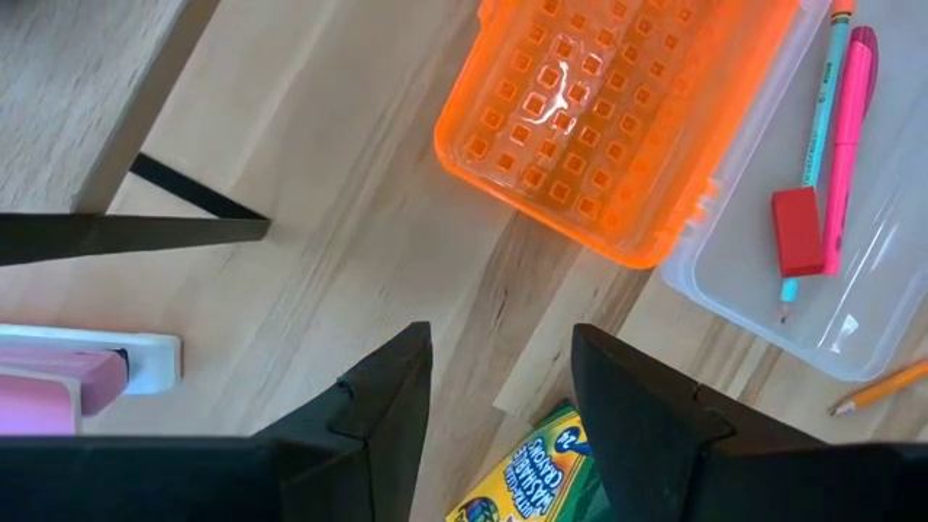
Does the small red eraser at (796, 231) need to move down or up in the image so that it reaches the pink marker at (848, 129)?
up
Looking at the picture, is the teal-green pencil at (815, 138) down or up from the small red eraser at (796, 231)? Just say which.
up
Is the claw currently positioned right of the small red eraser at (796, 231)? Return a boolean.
false
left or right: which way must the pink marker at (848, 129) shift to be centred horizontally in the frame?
left
